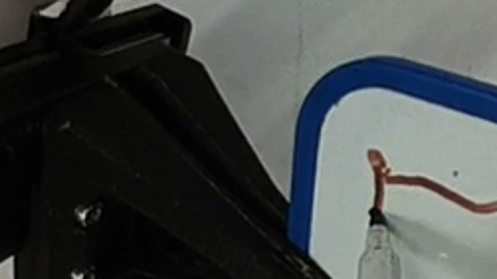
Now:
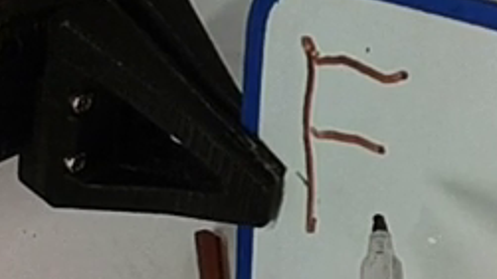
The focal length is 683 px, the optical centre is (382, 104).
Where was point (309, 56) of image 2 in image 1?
[378, 172]
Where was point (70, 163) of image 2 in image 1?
[78, 278]
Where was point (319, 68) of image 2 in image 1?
[389, 186]
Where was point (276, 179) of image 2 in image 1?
out of view
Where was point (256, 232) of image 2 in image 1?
out of view
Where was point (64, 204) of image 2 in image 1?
out of view
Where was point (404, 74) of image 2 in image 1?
out of view
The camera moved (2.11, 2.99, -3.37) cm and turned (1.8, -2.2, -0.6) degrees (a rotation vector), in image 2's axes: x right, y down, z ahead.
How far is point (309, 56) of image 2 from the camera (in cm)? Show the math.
Match in image 1: (378, 172)
Lens distortion: small
Corrected for the turn = (378, 172) rotated by (-1.8, 2.2, 0.6) degrees = (403, 194)
Parallax in y = 194 − 56 = 138 px
Pixels from centre = 194 − 104 = 90 px
Depth = (focal length × move down − pixels from centre × move ahead) ÷ parallax = (683 × 2.99 − 90 × (-3.37)) ÷ 138 = (2042.17 − (-303.3)) ÷ 138 = 2345.47 ÷ 138 = 17.0 cm
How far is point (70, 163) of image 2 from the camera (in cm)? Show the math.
Match in image 1: (78, 278)
Lens distortion: too large to triangulate
Depth ≈ 19.2 cm
